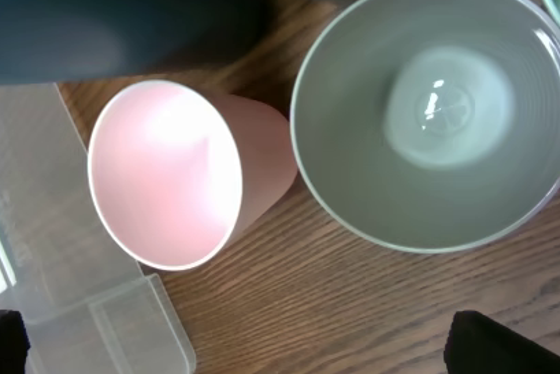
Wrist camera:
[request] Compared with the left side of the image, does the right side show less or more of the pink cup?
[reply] Less.
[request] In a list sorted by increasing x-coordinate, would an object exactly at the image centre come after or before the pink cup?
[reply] After.
